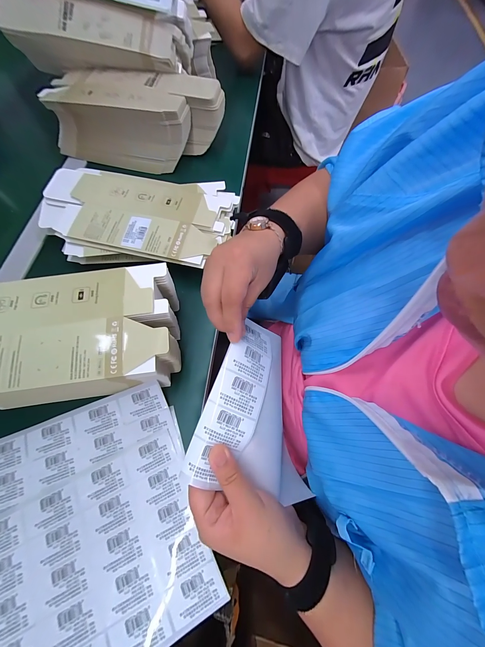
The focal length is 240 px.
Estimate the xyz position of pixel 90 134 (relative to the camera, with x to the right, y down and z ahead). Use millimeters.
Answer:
(-264, -328, 425)

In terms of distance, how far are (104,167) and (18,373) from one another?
0.424 metres

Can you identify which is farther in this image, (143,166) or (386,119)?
(143,166)

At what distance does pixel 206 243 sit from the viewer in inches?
13.26

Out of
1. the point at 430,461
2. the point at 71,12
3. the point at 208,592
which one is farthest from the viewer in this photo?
the point at 71,12

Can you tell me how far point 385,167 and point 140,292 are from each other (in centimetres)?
25.2

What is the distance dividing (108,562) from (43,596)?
0.193ft

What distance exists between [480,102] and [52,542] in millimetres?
494

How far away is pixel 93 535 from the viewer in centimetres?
24.3

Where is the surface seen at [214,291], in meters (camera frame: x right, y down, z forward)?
(-0.025, -0.028, 0.214)

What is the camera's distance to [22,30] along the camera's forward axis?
1.262 feet

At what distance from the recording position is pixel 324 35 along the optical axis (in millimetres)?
542

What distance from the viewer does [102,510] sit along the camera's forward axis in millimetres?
251

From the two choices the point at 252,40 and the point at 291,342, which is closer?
the point at 291,342

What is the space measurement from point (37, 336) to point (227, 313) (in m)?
0.191

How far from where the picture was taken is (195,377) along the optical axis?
0.307 m

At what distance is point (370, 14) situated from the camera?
1.723 ft

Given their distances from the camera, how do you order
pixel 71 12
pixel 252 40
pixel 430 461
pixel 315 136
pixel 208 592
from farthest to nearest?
pixel 315 136, pixel 252 40, pixel 71 12, pixel 208 592, pixel 430 461

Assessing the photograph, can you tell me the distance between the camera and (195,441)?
0.711 feet

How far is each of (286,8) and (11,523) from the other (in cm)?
90.8

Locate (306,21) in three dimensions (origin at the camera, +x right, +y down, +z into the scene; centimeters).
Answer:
(13.0, -61.8, 50.0)

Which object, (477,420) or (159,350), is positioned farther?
(159,350)

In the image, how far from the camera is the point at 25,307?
25.0 cm
